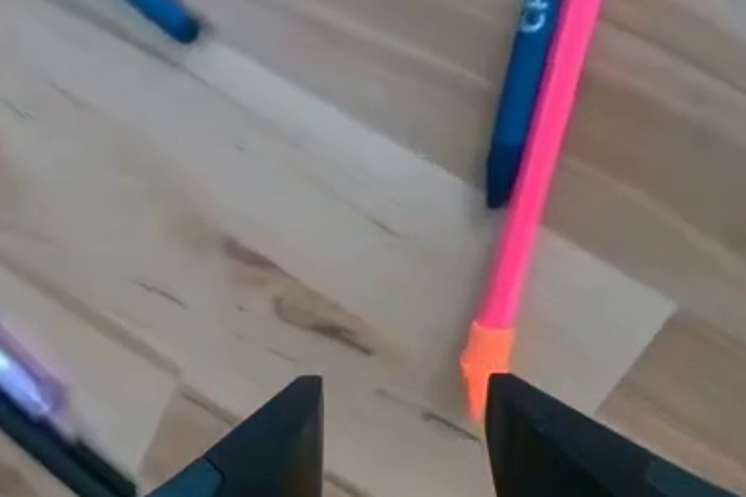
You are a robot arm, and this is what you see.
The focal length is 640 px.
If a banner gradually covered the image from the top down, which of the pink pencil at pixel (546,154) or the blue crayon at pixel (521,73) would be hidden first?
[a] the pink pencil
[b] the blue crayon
b

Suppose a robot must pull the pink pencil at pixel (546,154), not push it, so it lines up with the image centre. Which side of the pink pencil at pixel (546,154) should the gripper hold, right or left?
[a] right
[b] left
b

